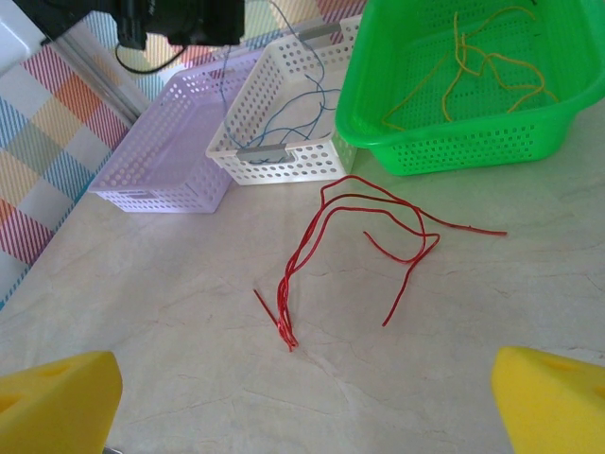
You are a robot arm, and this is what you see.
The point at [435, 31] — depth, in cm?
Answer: Roughly 60.3 cm.
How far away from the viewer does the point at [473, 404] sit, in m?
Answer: I'd say 0.298 m.
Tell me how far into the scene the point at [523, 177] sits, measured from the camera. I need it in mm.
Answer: 396 mm or so.
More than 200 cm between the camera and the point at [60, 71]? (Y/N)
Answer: N
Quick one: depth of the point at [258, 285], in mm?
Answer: Approximately 467 mm.
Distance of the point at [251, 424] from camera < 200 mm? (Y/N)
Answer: N
